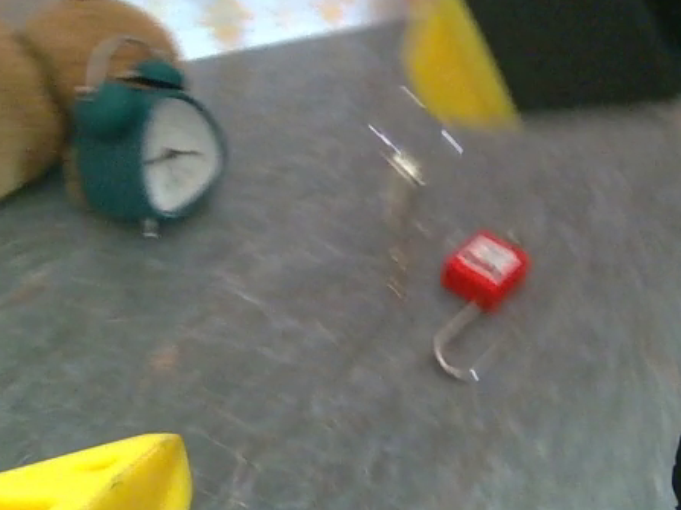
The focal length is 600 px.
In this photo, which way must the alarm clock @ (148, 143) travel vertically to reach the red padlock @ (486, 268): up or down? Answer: down
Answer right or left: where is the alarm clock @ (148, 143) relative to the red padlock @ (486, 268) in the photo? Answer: left
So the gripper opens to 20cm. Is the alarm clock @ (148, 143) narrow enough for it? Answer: yep
